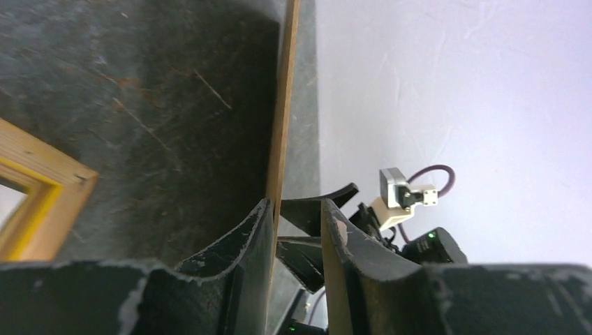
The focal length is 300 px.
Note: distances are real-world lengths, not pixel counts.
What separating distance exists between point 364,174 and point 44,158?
2.028 ft

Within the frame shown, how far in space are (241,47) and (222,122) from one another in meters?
0.10

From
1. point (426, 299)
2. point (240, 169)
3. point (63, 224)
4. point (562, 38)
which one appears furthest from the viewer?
point (562, 38)

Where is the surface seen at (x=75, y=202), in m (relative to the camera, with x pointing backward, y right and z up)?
(-0.161, -0.121, -0.018)

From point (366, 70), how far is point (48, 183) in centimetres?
58.8

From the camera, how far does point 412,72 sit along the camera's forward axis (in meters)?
0.61

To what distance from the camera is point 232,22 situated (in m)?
0.33

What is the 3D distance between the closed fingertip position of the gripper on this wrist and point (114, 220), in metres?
0.14

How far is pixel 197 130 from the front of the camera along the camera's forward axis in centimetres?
28.3

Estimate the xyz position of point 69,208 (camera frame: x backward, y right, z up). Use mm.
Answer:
(-158, -123, -21)

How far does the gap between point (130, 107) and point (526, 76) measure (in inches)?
25.47

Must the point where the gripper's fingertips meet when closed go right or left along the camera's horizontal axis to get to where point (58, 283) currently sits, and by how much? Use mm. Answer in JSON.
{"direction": "left", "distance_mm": 24}

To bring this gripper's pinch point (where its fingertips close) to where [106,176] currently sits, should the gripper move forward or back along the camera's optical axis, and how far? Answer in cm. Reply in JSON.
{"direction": "forward", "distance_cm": 4.8}

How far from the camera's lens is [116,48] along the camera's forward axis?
0.651 feet

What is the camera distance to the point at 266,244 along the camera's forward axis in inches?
4.21

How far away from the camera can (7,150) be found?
133mm

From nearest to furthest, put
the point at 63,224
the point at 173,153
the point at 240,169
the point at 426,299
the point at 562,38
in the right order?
1. the point at 426,299
2. the point at 63,224
3. the point at 173,153
4. the point at 240,169
5. the point at 562,38

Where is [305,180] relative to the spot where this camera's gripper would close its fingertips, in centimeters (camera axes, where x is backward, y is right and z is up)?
(-46.4, 1.1, -0.6)

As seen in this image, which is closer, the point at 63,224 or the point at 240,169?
the point at 63,224

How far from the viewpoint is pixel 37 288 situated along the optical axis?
0.03m

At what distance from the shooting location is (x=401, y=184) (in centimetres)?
35.0

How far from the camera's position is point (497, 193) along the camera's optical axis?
62.6cm

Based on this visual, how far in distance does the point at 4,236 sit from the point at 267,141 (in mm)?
311

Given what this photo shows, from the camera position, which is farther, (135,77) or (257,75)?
(257,75)

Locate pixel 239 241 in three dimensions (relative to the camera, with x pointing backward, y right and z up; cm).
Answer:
(-9.2, -1.9, -2.2)

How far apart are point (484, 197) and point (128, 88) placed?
676mm

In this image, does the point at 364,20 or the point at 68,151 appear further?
the point at 364,20
